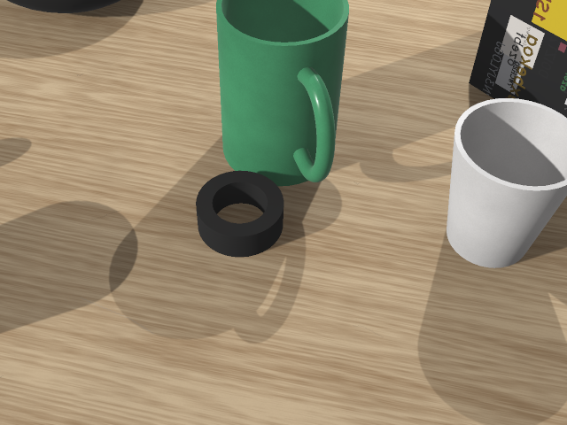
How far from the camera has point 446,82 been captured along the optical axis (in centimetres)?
54.4

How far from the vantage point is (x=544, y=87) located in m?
0.49

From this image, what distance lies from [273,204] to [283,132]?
4.2 centimetres

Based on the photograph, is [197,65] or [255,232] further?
[197,65]

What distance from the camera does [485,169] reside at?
444 mm

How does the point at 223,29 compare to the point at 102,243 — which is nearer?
the point at 223,29

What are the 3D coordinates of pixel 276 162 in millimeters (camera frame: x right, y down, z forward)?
(-4, -30, 457)

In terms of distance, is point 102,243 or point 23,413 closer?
point 23,413

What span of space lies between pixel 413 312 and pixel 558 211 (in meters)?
0.12

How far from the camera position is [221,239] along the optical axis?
0.43 meters

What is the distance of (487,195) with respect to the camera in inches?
15.16

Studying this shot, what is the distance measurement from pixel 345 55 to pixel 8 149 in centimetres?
24.7

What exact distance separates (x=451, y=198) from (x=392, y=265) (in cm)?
5.1

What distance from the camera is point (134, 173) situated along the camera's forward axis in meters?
0.48

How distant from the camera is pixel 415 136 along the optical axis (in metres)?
0.51

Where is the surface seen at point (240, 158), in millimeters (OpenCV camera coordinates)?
(-27, -33, 467)

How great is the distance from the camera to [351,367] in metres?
0.39
